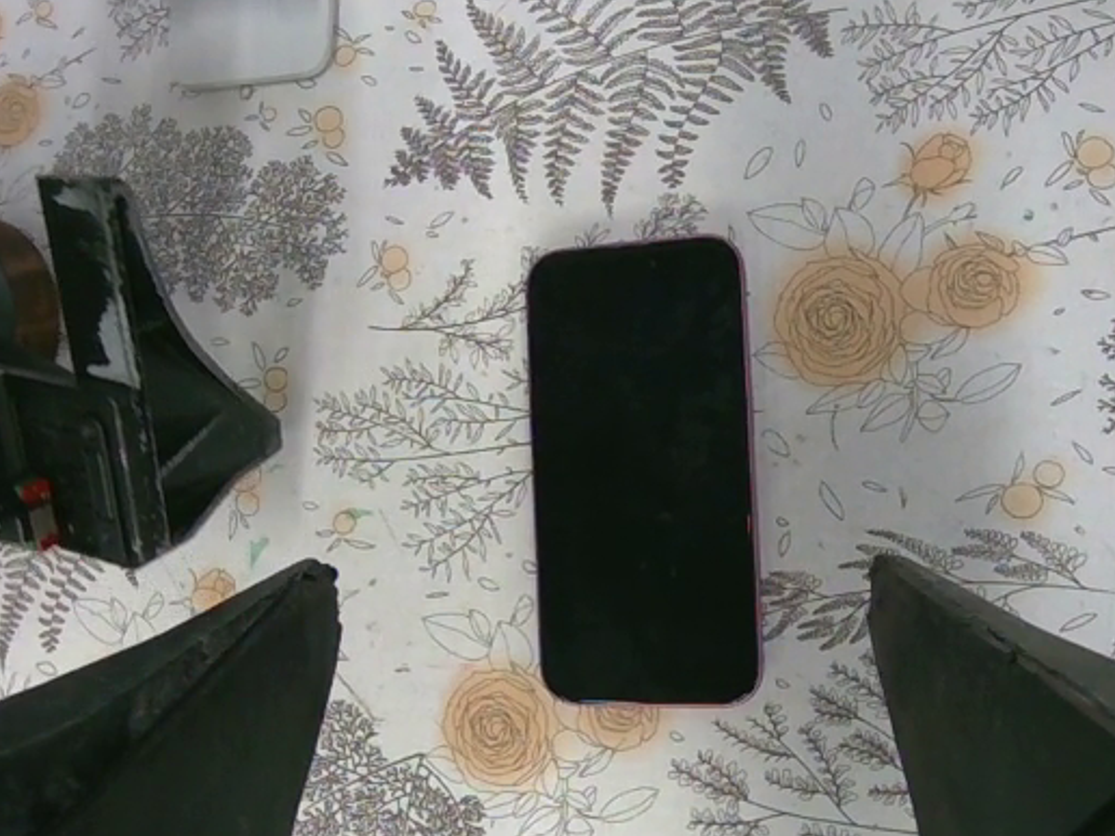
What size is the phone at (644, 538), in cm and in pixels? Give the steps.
True span: about 14.4 cm
Endpoints: (633, 245), (651, 703)
Apparent span = sqrt((651 - 633)^2 + (703 - 245)^2) = 458 px
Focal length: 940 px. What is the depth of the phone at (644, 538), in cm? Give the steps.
Depth = focal length * true span / apparent span = 940 * 14.4 / 458 = 29.6 cm
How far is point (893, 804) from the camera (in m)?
0.281
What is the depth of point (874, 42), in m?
0.296
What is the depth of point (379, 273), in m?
0.329
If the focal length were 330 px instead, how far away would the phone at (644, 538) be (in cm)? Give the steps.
Depth = focal length * true span / apparent span = 330 * 14.4 / 458 = 10.4 cm
